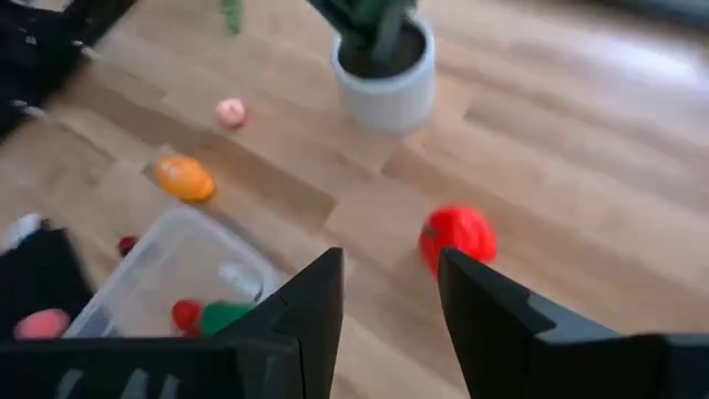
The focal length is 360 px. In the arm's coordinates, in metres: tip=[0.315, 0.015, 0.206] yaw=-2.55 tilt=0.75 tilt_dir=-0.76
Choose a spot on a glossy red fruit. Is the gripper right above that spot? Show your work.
Glossy red fruit: at (456, 228)
Where the gripper would land: (425, 313)
Offset right in the picture ≈ 0.030 m
Offset up in the picture ≈ 0.058 m
Picture right, in the arm's axes = (cos(yaw), sin(yaw)) = (cos(-2.55), sin(-2.55)) = (-0.830, -0.558)
Picture up, in the arm's axes = (-sin(yaw), cos(yaw)) = (0.558, -0.830)
Move = offset right × picture right + offset up × picture up = 0.030 × (-0.830, -0.558) + 0.058 × (0.558, -0.830) = (0.007, -0.065) m
Goal = tip + move = (0.315, 0.015) + (0.007, -0.065) = (0.322, -0.050) m
Distance to move = √(0.007² + (-0.065)²) = 0.065 m
Lined up (within 0.02 m)? 0.065 ≥ 0.02, so no
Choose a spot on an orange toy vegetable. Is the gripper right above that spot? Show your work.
Orange toy vegetable: at (185, 181)
Where the gripper would land: (425, 313)
Offset right in the picture ≈ -0.234 m
Offset up in the picture ≈ 0.132 m
Picture right, in the arm's axes = (cos(yaw), sin(yaw)) = (cos(-2.55), sin(-2.55)) = (-0.830, -0.558)
Picture up, in the arm's axes = (-sin(yaw), cos(yaw)) = (0.558, -0.830)
Move = offset right × picture right + offset up × picture up = -0.234 × (-0.830, -0.558) + 0.132 × (0.558, -0.830) = (0.268, 0.021) m
Goal = tip + move = (0.315, 0.015) + (0.268, 0.021) = (0.583, 0.036) m
Distance to move = √(0.268² + 0.021²) = 0.269 m
Lined up (within 0.02 m)? 0.269 ≥ 0.02, so no
